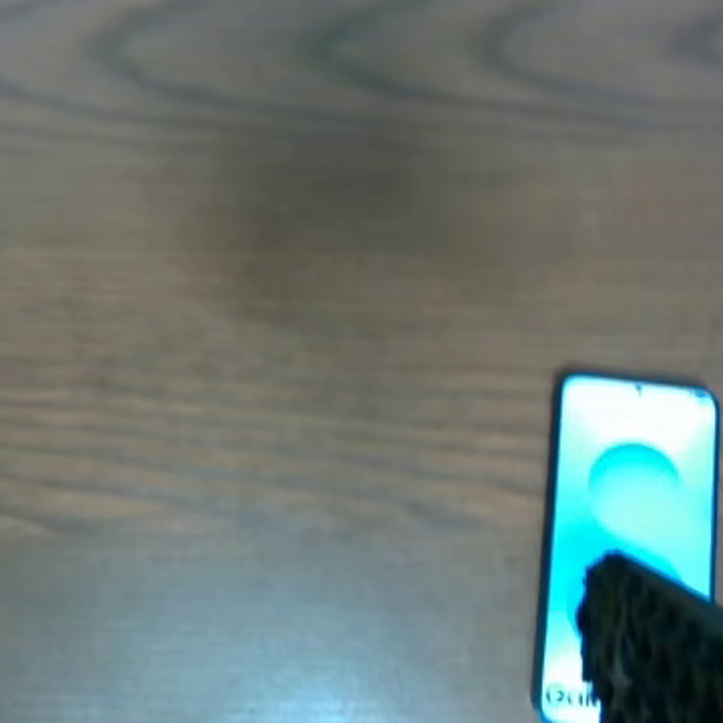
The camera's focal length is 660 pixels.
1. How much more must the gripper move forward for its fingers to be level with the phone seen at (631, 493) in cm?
17.1 cm.
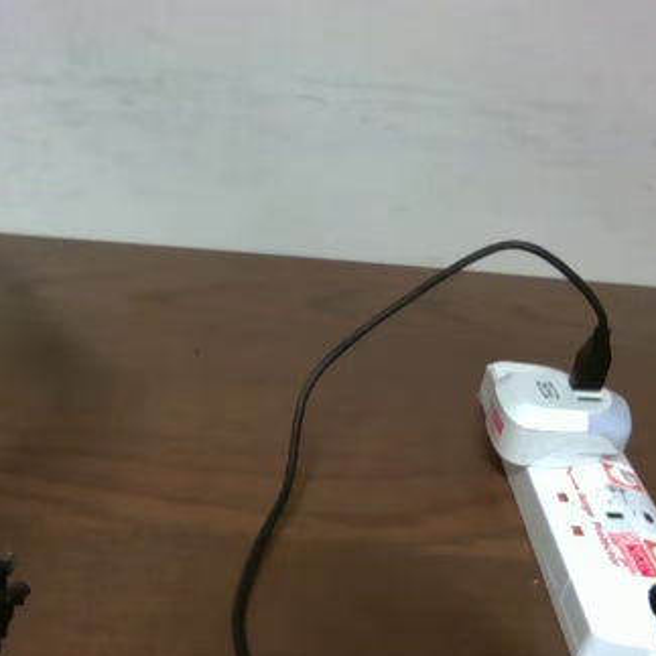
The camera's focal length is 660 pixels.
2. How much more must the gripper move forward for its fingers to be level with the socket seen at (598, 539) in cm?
16.0 cm.
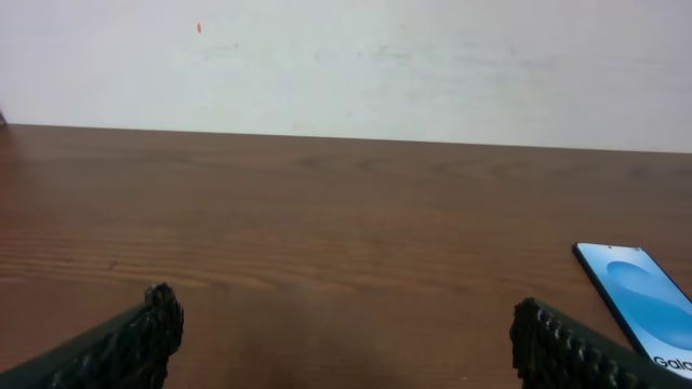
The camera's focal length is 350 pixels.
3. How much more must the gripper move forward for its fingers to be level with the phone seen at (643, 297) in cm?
17.3 cm.
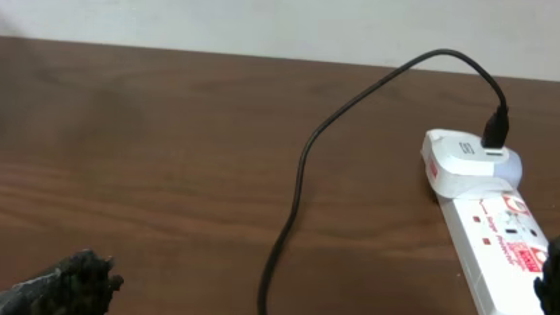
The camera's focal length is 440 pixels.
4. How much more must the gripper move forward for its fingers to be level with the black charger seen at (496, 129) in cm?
25.0 cm.
